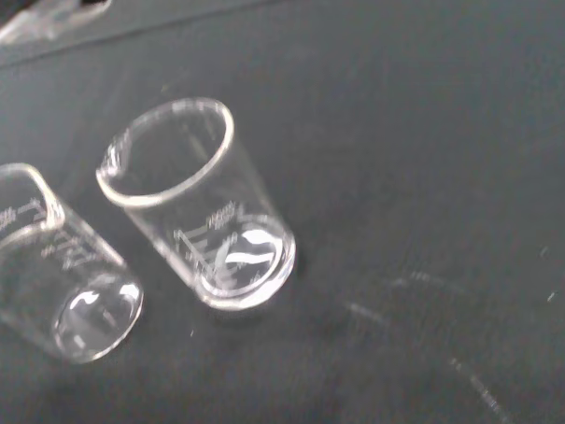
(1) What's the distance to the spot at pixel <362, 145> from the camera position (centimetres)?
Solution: 35.4 cm
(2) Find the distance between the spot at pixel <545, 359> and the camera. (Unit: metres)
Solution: 0.236 m
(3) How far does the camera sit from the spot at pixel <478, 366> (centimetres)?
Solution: 24.4 cm
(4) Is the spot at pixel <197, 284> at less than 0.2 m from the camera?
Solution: no
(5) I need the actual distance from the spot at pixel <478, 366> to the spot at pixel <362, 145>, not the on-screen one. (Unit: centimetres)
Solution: 15.7 cm
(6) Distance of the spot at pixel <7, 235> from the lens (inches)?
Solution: 12.6 in
